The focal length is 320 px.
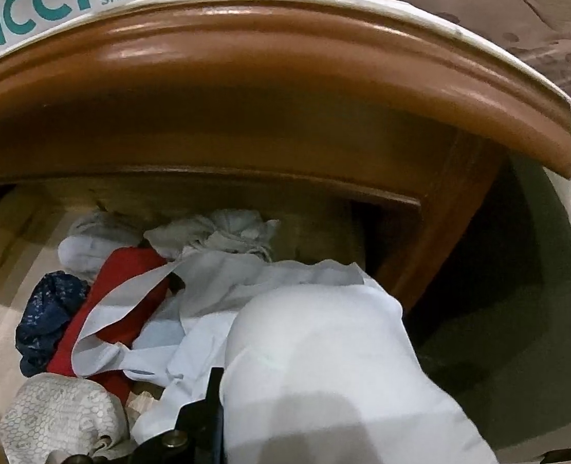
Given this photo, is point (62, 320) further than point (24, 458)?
Yes

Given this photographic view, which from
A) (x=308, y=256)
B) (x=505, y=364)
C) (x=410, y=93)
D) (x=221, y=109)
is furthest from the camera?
(x=308, y=256)

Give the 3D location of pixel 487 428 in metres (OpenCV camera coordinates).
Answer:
(0.168, 0.139, 0.175)

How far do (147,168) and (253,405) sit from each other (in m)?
0.123

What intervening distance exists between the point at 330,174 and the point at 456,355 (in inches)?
9.16

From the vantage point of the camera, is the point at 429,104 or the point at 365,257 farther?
the point at 365,257

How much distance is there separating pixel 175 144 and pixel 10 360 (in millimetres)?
254

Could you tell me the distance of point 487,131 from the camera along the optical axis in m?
0.080

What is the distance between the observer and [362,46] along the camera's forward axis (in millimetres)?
76

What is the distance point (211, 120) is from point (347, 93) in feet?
0.212

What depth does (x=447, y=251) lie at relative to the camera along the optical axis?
0.531 feet

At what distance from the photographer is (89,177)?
0.155 m

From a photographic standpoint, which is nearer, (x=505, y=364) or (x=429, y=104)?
(x=429, y=104)

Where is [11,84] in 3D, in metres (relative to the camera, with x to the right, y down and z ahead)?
(-0.100, -0.065, 0.078)

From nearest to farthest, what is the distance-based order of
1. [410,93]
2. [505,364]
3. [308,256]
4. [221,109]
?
[410,93] → [221,109] → [505,364] → [308,256]

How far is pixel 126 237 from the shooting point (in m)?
0.250

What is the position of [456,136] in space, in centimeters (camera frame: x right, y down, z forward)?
(7.1, -4.2, 11.4)

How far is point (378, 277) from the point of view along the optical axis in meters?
0.205

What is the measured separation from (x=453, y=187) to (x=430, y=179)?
12mm

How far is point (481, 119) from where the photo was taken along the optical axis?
0.078m

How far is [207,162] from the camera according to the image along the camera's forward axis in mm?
144

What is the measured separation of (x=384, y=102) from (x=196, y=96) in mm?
73

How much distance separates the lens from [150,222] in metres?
0.282
